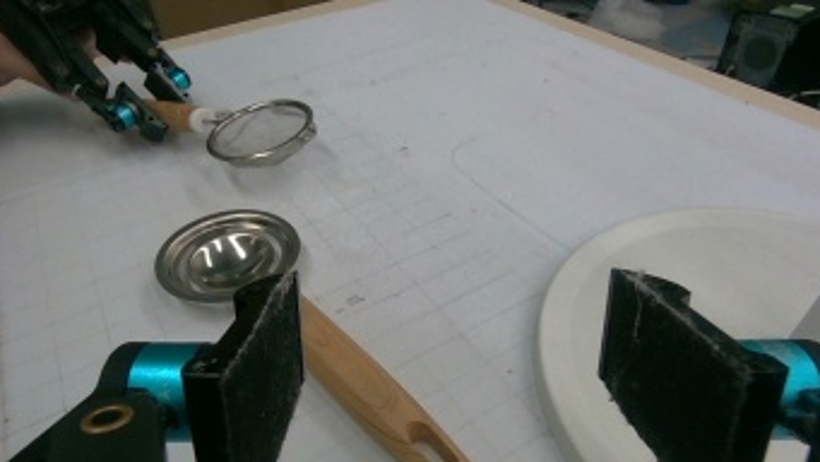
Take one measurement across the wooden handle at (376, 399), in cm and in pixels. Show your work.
Actual size ~ 2.1 cm
Edge pixels: (357, 419), (396, 380)
Apparent size = sqrt((396 - 357)**2 + (419 - 380)**2) = 55 px
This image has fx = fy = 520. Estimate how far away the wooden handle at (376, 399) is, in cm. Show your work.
Depth = focal length * actual size / apparent size = 520 * 2.1 / 55 = 19.9 cm
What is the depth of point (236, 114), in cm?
35.4
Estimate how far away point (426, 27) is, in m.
0.534
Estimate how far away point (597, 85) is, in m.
0.419
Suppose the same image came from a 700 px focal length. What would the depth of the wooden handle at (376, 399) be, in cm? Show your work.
Depth = focal length * actual size / apparent size = 700 * 2.1 / 55 = 26.7 cm
